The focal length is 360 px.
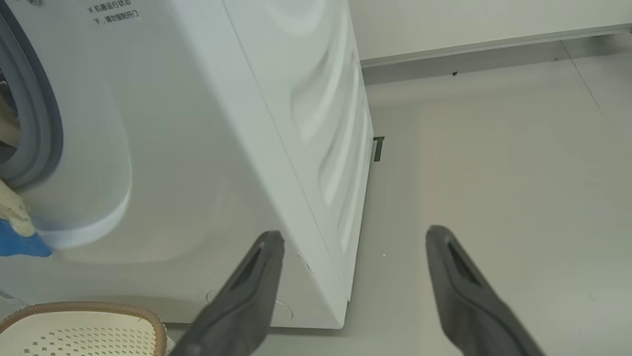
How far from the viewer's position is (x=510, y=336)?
6.8 cm

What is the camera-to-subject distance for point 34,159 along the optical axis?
1.123 ft

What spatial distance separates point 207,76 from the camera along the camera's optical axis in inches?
8.84

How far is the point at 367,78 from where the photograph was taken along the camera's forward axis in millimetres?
972

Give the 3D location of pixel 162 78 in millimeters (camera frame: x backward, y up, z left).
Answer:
(-229, 59, 91)

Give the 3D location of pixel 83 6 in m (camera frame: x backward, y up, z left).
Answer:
(-0.206, 0.091, 0.124)

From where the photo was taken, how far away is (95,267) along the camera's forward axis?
446 mm

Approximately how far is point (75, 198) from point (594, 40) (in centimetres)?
107.3

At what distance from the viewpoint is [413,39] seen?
81.6cm

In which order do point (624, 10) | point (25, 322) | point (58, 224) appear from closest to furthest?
point (58, 224)
point (25, 322)
point (624, 10)

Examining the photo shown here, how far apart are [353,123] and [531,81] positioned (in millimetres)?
493

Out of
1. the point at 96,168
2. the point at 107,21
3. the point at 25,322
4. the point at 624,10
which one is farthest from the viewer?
the point at 624,10

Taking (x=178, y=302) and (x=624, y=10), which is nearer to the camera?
(x=178, y=302)

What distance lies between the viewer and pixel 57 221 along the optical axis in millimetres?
421

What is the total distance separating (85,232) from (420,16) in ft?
2.384

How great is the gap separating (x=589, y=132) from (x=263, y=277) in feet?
2.444

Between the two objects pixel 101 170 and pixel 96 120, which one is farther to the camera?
pixel 101 170

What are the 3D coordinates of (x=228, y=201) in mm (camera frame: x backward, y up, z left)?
(-304, -20, 72)

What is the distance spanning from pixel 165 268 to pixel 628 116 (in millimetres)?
806

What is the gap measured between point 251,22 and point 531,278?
1.498 feet

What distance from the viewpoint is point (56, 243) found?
428mm

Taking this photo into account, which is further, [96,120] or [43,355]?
[43,355]

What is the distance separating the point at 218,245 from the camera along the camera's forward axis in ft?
1.179
